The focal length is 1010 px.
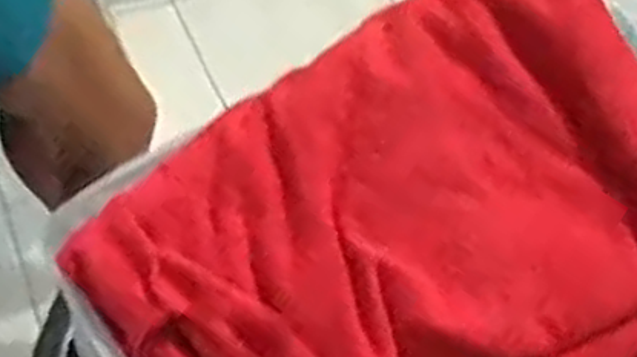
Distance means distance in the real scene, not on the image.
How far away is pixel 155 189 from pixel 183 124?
65.10 inches

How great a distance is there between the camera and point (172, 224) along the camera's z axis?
1.231 ft

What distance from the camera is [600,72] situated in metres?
0.42

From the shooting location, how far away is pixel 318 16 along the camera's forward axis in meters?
2.20

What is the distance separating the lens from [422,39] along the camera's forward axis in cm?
40.2

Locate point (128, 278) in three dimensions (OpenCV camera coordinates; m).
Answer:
(-0.068, 0.036, 0.368)

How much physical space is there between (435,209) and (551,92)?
7.2 cm

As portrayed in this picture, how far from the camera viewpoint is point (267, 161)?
387 millimetres

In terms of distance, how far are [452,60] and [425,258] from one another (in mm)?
81

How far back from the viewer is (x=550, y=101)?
40.8cm

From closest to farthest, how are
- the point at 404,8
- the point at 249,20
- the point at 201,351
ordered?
1. the point at 201,351
2. the point at 404,8
3. the point at 249,20

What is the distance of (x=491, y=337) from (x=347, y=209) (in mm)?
75

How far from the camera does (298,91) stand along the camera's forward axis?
1.300ft

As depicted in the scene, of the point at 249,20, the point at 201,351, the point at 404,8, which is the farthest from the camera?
the point at 249,20

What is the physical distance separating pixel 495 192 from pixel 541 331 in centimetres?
5.8

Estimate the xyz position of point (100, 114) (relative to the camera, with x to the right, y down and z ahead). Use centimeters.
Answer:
(-23.5, -6.9, 113.3)

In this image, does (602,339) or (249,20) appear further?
(249,20)

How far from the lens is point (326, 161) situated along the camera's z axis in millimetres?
388

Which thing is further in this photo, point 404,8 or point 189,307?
point 404,8

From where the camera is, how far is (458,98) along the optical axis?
40.0 centimetres

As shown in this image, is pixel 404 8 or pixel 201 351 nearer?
pixel 201 351

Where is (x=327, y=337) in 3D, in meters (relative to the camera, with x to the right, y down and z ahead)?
(0.003, 0.059, 0.370)
